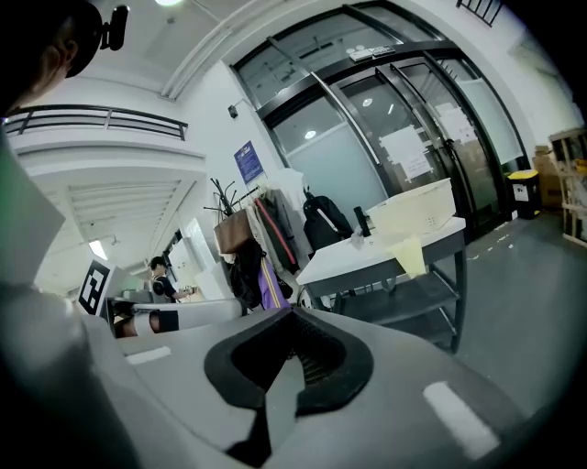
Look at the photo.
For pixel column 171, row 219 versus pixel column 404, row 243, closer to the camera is pixel column 404, row 243.
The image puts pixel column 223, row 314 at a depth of 0.11 m.
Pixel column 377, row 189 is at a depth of 1.37 m.
